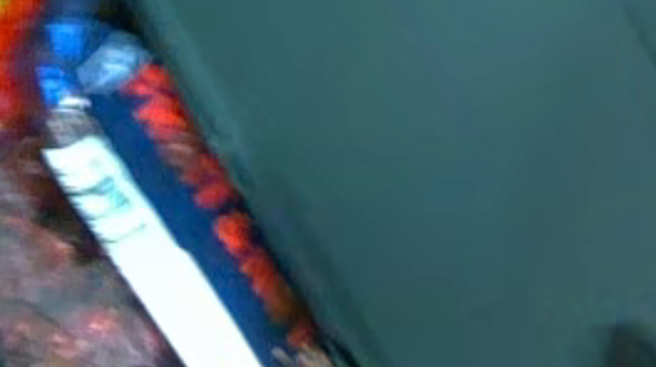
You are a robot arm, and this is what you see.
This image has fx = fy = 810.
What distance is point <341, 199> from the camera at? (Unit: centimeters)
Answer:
I'd say 17.7 centimeters.
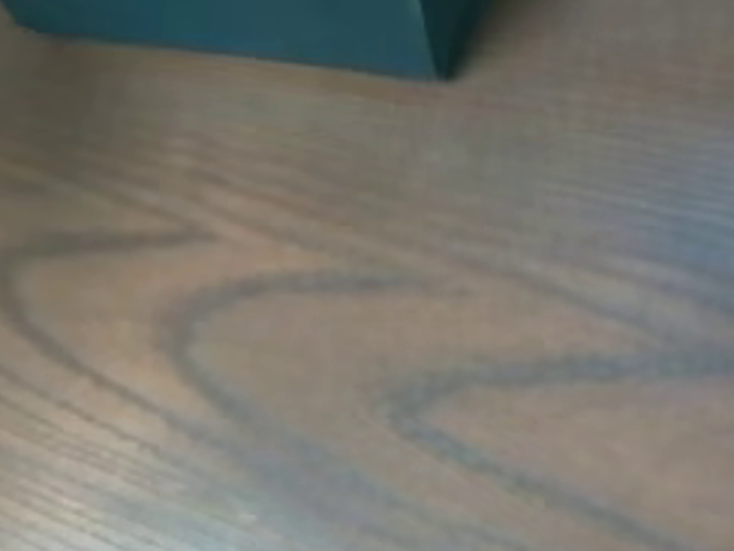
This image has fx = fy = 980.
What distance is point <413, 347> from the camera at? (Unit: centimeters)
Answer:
I'd say 36.6 centimeters.
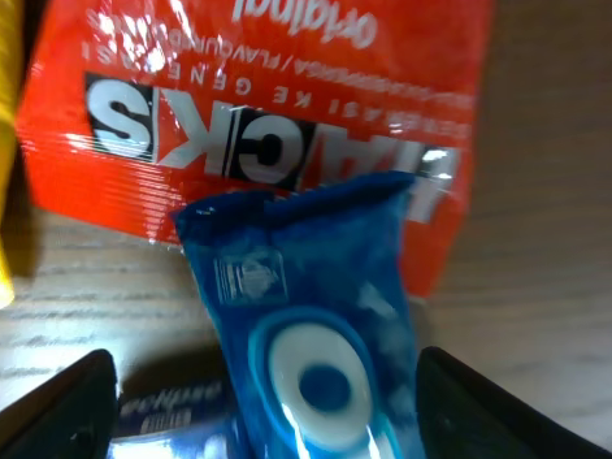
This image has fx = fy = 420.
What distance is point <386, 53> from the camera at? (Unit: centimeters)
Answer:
I'd say 8.9 centimeters.
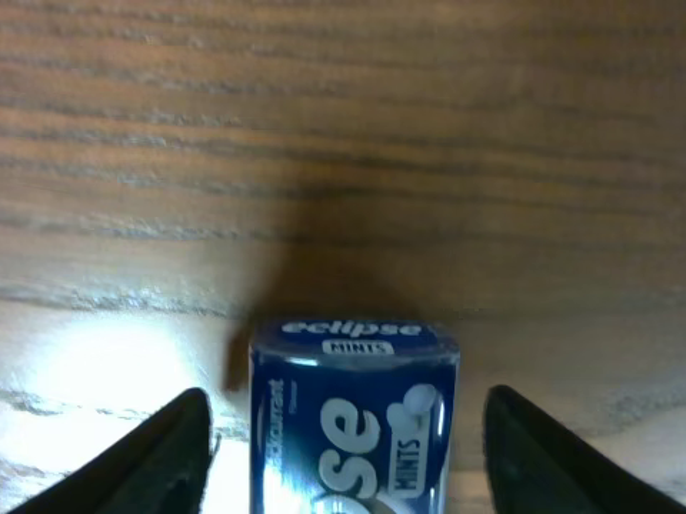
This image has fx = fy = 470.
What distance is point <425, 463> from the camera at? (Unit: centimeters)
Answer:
I'd say 8.5 centimeters.
